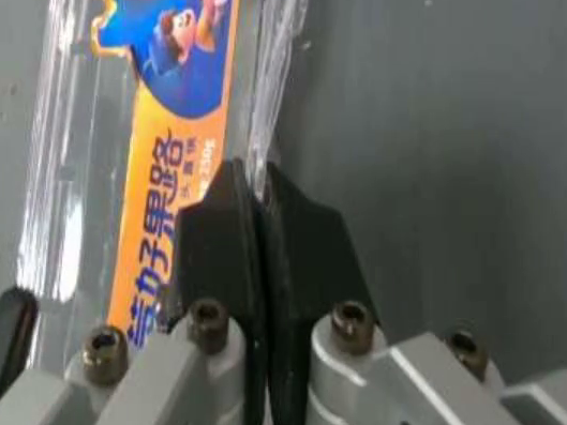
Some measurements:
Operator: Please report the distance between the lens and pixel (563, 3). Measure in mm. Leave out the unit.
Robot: 117
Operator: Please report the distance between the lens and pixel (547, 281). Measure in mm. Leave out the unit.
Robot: 111
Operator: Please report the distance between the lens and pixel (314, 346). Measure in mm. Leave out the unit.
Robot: 89
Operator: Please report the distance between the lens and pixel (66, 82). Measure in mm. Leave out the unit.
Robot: 228
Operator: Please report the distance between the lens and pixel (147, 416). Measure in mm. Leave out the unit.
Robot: 69
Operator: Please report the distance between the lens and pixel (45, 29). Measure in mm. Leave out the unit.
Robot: 249
